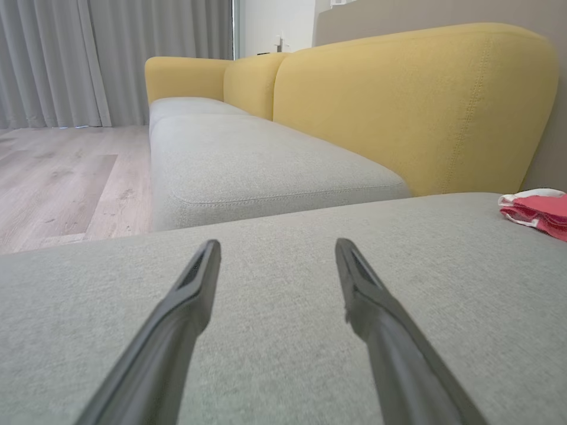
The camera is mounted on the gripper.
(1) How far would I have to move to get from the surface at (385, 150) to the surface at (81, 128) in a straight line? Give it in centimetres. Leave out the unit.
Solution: 315
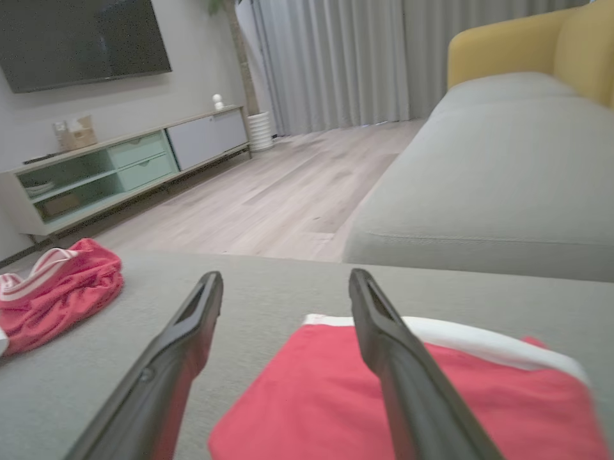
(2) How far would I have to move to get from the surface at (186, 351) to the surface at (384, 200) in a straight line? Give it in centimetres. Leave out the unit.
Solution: 57
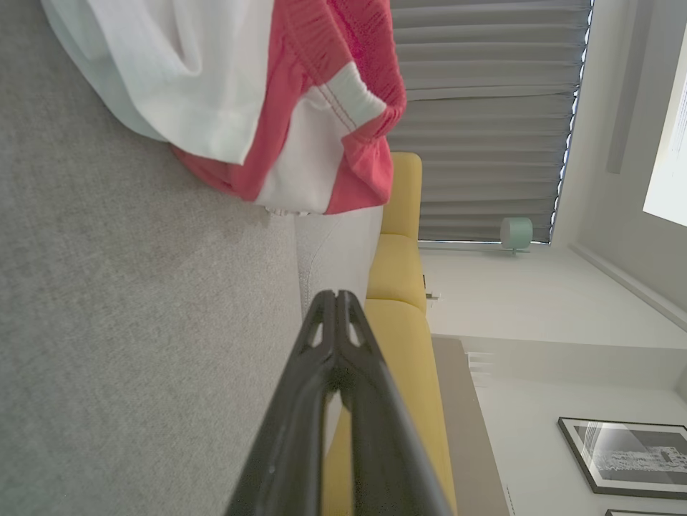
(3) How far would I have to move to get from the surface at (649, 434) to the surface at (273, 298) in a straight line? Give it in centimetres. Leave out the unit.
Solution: 217
